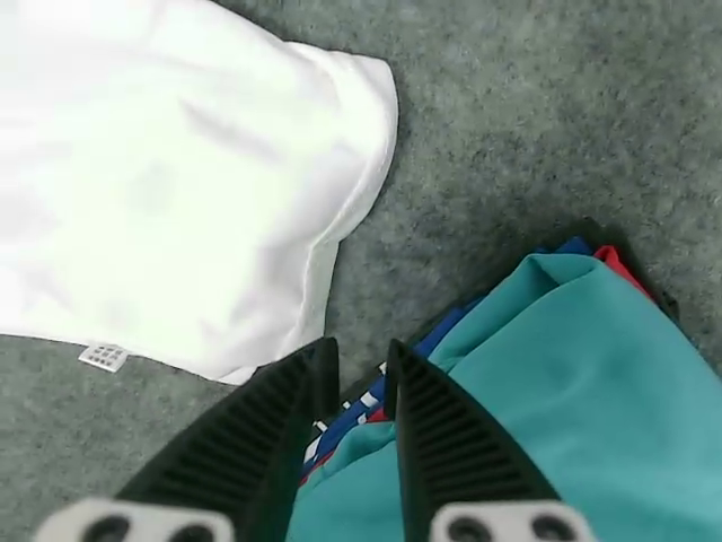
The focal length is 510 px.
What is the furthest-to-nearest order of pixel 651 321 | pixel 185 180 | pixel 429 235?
pixel 429 235
pixel 185 180
pixel 651 321

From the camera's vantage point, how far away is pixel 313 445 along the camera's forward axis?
0.214 m

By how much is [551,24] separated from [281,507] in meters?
0.198

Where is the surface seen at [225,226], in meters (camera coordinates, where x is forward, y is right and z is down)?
(0.200, -0.058, -0.018)

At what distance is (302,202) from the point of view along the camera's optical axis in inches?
7.97

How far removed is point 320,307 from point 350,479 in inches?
2.76

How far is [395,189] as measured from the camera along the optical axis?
0.208 meters

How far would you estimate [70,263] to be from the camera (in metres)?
0.194

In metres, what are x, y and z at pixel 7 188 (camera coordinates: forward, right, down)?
(0.184, -0.132, -0.030)

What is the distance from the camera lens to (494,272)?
22.2 cm

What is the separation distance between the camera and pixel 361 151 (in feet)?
0.653

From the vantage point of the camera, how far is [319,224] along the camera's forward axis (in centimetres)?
20.6

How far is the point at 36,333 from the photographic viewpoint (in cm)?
19.8

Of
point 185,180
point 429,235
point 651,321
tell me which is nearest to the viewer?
point 651,321

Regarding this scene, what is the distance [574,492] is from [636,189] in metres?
0.130

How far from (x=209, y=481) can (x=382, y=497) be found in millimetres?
103

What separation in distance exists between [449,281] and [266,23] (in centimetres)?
12.4

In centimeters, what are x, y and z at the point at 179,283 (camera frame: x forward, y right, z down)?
(20.3, -7.7, 0.5)

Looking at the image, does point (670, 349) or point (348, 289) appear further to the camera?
point (348, 289)

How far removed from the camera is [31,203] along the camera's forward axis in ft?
0.614

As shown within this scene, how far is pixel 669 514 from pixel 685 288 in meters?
0.107

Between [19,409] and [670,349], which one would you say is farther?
[19,409]

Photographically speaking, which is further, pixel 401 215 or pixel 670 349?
pixel 401 215
